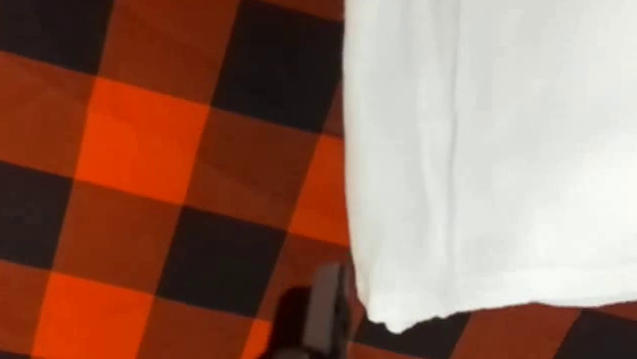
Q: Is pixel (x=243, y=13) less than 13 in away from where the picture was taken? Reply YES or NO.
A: YES
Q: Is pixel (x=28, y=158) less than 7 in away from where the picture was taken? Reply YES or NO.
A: NO
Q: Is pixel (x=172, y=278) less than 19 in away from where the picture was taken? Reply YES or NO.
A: YES
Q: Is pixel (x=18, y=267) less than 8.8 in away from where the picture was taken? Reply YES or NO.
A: NO
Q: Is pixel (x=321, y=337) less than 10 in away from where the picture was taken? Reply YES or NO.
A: YES
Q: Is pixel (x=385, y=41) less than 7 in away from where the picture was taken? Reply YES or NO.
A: NO
